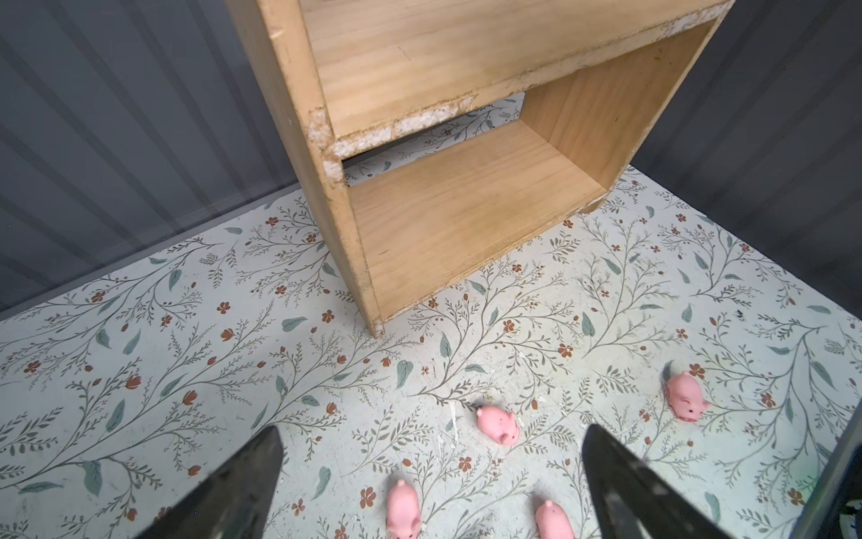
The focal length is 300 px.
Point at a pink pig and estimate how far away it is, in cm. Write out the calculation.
Location: (498, 425)
Opposite edges: (477, 417), (519, 433)
Size in pixels = √((519 - 477)² + (433 - 417)²) = 45 px
Real size ≈ 4.6 cm
Depth = focal length · real size / size in pixels = 300 · 4.6 / 45 = 30.7 cm
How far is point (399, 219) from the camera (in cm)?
41.0
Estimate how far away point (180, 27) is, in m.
0.346
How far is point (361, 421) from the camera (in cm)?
34.3
